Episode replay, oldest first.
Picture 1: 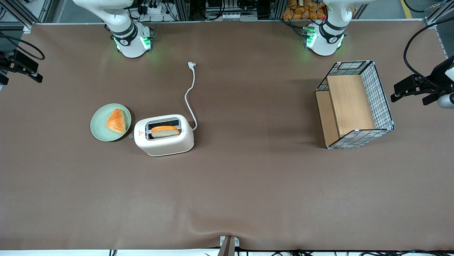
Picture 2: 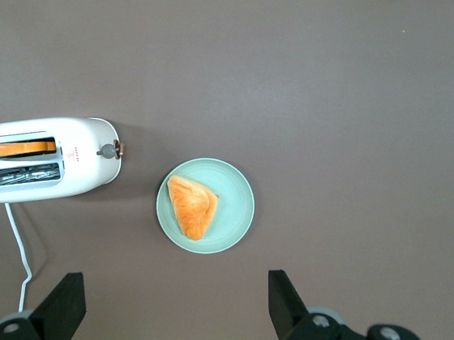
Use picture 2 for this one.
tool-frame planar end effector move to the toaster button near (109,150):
140 millimetres to the left, 25 millimetres up
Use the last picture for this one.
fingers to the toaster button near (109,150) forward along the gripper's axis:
363 millimetres
